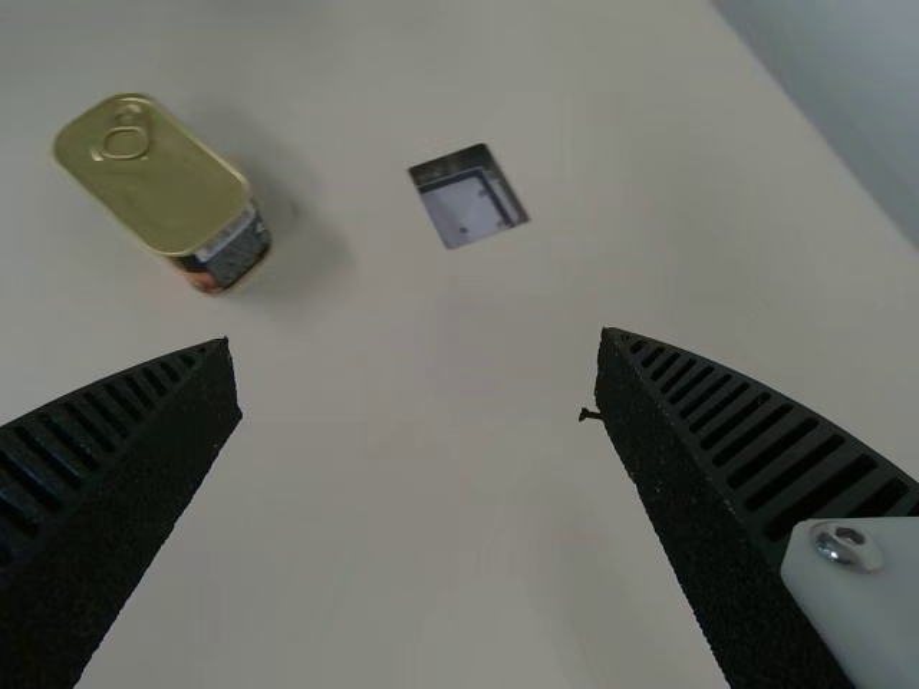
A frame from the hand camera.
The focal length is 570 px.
Would you mind estimating how wide the can is? Report lengths in millimetres. Leave out the unit. 55
How long does the can measure from end to end? Report lengths in millimetres. Leave out the unit. 111
How far off is the can from whoever took this picture? Report lengths in millimetres. Leave out the unit. 272
